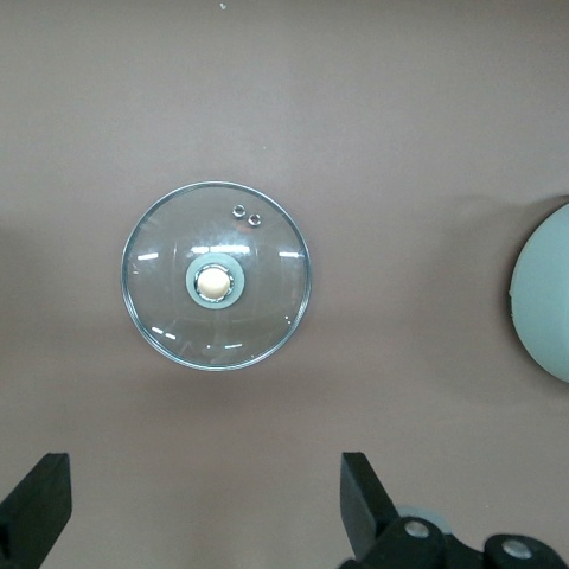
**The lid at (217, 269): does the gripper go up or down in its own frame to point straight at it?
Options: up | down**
up

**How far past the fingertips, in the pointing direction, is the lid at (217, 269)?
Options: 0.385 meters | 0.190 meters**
0.385 meters

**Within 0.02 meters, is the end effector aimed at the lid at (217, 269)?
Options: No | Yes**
No

